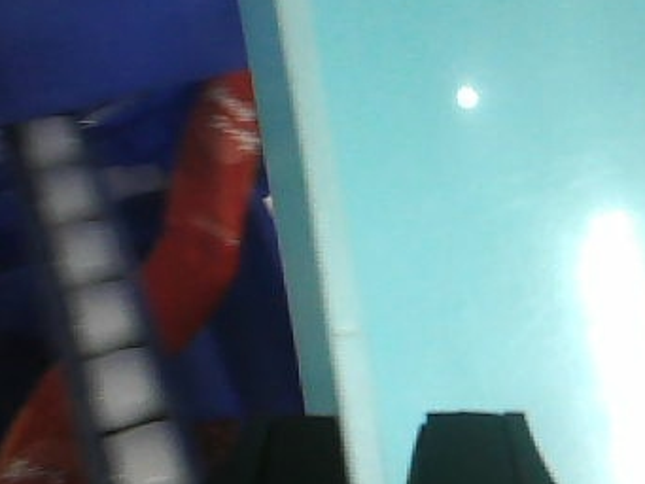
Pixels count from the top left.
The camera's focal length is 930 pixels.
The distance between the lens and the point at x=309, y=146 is 130 millimetres.
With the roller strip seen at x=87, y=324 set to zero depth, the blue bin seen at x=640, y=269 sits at -224 millimetres.
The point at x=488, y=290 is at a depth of 206 millimetres.
